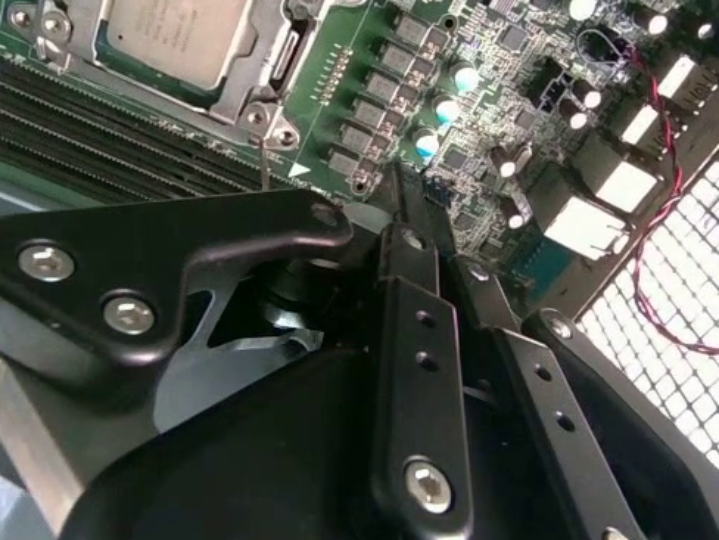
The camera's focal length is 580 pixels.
Depth to the cpu cover near column 292, row 15, please. Answer in mm. Use a full sentence. From the viewpoint of this photo, the cpu cover near column 292, row 15 is 182 mm away.
What's the distance from my viewpoint to the spot at column 148, row 410 in mm? Use a full sentence. The spot at column 148, row 410 sits 75 mm from the camera.
For this image, determine the depth of the spot at column 117, row 83. Answer in mm. Use a full sentence. The estimated depth of the spot at column 117, row 83 from the camera is 197 mm.
what is distance of the spot at column 553, row 40 to the camera
Answer in mm. Use a full sentence. The estimated depth of the spot at column 553, row 40 from the camera is 187 mm.
Could you check which is nearer to the camera, the spot at column 696, row 58 or the spot at column 632, row 497? Use a full sentence. Looking at the spot at column 696, row 58 and the spot at column 632, row 497, the camera sits closer to the spot at column 632, row 497.
